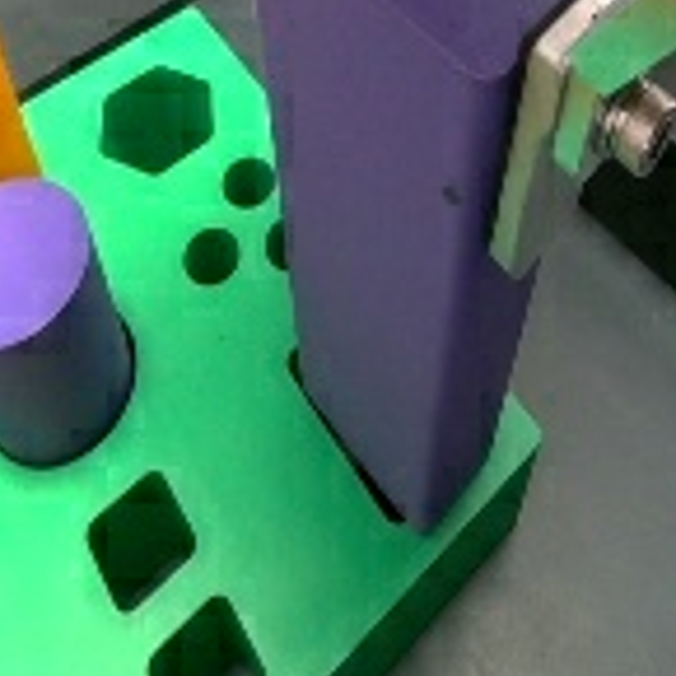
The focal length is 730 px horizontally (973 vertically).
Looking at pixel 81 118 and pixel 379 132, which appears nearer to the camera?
pixel 379 132

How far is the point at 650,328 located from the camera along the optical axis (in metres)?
0.33

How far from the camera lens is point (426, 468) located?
19.7 cm

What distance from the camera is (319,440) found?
24.9 centimetres

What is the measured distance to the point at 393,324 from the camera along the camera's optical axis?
16.5 centimetres

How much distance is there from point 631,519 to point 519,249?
0.631 feet

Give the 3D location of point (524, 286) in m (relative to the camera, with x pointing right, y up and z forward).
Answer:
(0.043, 0.009, 0.168)

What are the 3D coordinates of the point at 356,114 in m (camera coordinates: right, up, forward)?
(0.004, 0.031, 0.133)

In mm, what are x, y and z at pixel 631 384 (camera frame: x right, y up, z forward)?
(127, -15, 314)

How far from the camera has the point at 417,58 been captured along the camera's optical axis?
11.1 centimetres

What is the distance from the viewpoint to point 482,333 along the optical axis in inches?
6.35

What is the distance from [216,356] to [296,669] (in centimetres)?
8.7

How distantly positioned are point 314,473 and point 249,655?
0.05 m

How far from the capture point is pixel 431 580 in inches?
9.48

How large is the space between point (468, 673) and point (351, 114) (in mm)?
182

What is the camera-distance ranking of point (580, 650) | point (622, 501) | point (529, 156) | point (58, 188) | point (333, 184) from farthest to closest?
point (622, 501)
point (580, 650)
point (58, 188)
point (333, 184)
point (529, 156)

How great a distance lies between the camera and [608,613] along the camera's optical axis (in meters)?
0.27

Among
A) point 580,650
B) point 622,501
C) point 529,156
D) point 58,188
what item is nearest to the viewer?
point 529,156

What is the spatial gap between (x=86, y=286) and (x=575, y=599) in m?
0.19

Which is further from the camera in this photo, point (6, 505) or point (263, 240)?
point (263, 240)

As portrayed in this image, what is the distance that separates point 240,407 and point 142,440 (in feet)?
0.11

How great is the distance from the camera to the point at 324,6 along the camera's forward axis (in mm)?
125

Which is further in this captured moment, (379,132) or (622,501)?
(622,501)
